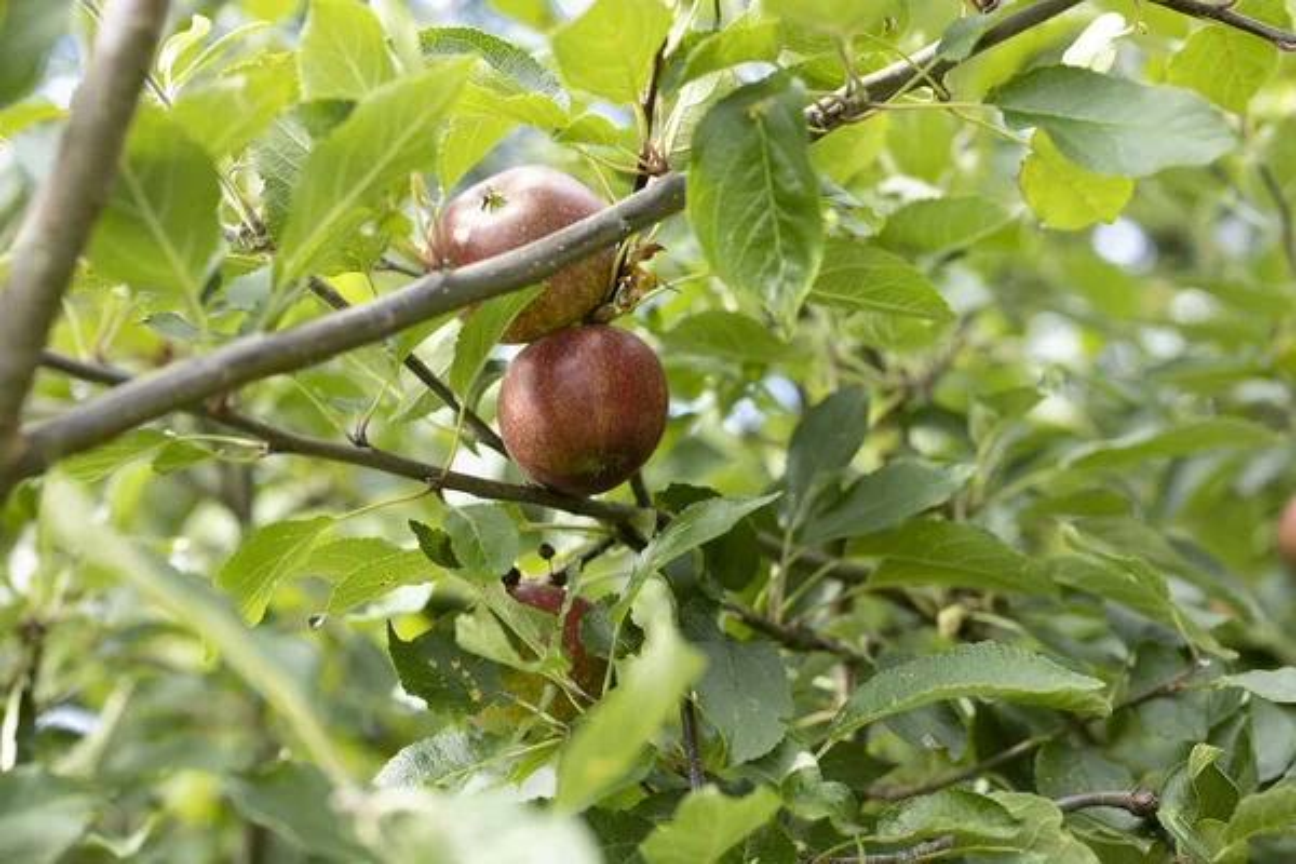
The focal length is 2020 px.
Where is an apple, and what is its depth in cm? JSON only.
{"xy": [521, 225], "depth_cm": 80.8}
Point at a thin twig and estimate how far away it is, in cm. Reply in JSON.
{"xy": [361, 452], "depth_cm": 76.2}
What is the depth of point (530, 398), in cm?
82.0
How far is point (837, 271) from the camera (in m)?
0.854
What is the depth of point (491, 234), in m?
0.807
